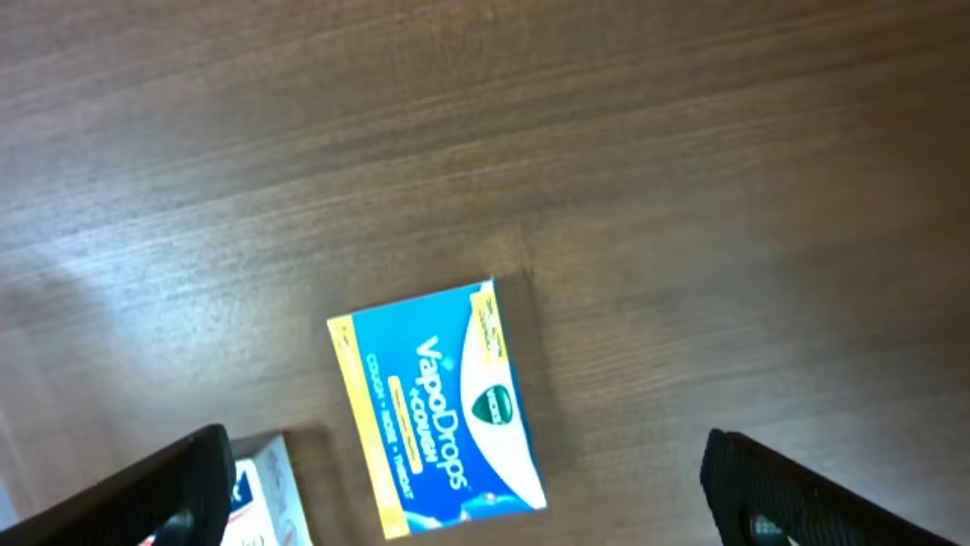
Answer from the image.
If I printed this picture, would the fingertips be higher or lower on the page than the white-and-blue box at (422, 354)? In the picture, the fingertips appear lower than the white-and-blue box at (422, 354).
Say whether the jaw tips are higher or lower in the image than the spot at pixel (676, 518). In the image, the jaw tips appear higher than the spot at pixel (676, 518).
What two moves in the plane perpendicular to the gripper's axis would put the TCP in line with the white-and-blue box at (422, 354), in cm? The gripper should go 2.8 centimetres to the left and 5.8 centimetres down.
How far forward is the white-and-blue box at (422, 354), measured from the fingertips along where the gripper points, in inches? 4.7 inches in the pointing direction.
